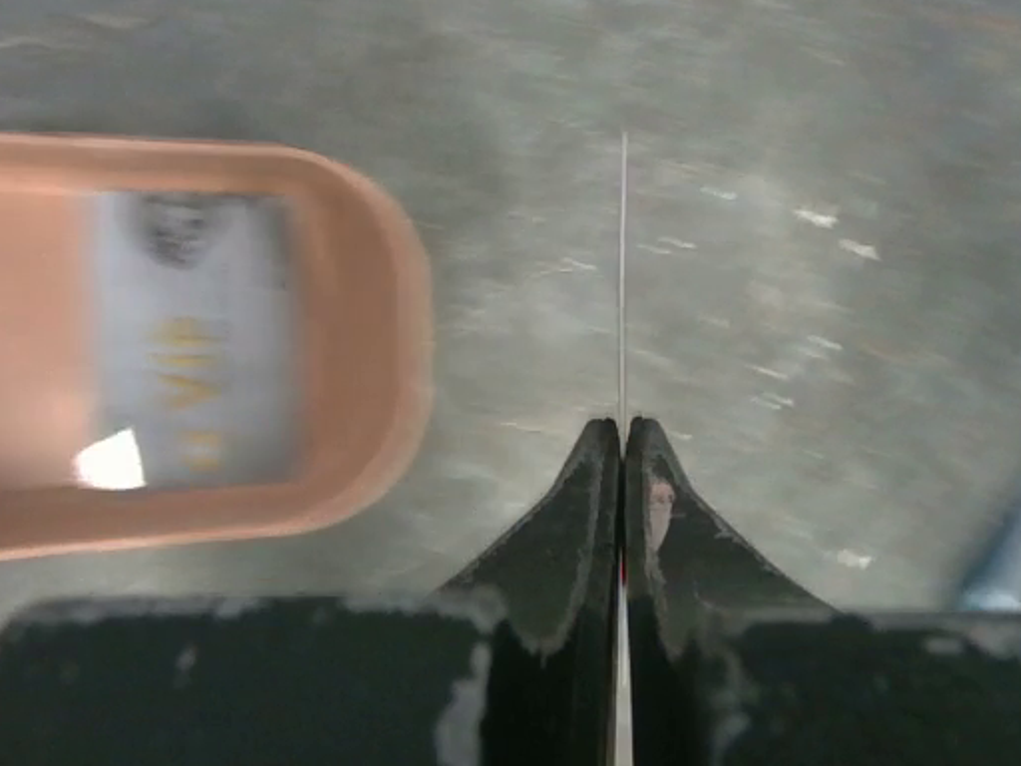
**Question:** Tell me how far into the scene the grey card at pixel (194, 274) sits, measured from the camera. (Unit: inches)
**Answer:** 10 inches.

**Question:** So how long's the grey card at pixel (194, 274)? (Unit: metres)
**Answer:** 0.08 metres.

